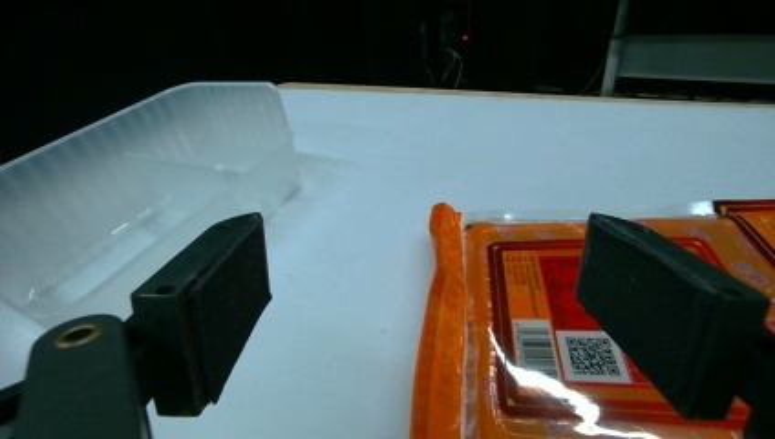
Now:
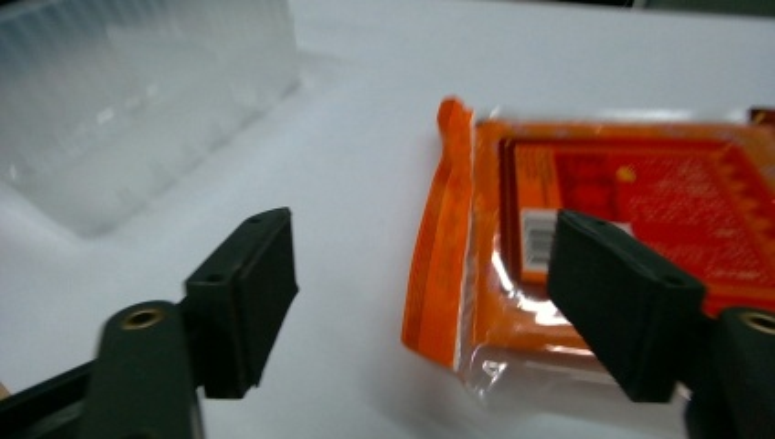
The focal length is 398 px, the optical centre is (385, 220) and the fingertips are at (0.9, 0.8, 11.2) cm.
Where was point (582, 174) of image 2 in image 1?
[566, 279]
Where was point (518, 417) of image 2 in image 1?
out of view
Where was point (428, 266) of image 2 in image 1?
[429, 383]
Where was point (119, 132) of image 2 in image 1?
[134, 244]
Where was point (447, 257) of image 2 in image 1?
[446, 372]
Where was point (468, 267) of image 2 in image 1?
[468, 381]
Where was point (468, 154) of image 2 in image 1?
[460, 258]
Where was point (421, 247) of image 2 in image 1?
[421, 364]
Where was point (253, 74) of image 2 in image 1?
[257, 184]
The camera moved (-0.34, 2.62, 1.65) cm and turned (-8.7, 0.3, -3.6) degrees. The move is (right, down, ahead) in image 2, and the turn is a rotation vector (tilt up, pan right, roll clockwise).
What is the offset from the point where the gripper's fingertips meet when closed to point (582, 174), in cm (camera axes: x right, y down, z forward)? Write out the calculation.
Match in image 1: (566, 279)
Lens distortion: small
With the camera's turn undone = (566, 279) rotated by (8.7, -0.3, 3.6) degrees = (559, 229)
Parallax in y = 229 - 174 = 55 px
Pixels from centre = 229 - 220 = 9 px
Depth = (focal length × move down - pixels from centre × move ahead) / parallax = (398 × 2.62 - 9 × 1.65) / 55 = (1042.76 - 14.85) / 55 = 1027.91 / 55 = 18.7 cm
Right of the camera = (x - centre x) × depth / focal length = (582 - 385) × 18.7 / 398 = 9.3 cm
Down from the camera = (y - centre y) × depth / focal length = (174 - 220) × 18.7 / 398 = -2.2 cm
From the fingertips = (right, down, depth) - fingertips = (9.3, -2.2, 18.7) - (0.9, 0.8, 11.2) = (8.4, -3.0, 7.5) cm
Would the fingertips close on that exact spot? no
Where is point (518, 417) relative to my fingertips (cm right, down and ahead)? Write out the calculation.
Match in image 1: out of view, so can't triangulate
Depth by eye ≈ 14.3 cm
Right of the camera = (x - centre x) × depth / focal length = (518 - 385) × 14.3 / 398 = 4.8 cm
Down from the camera = (y - centre y) × depth / focal length = (417 - 220) × 14.3 / 398 = 7.1 cm
From the fingertips = (right, down, depth) - fingertips = (4.8, 7.1, 14.3) - (0.9, 0.8, 11.2) = (3.9, 6.3, 3.1) cm
Would the fingertips close on that exact spot? no
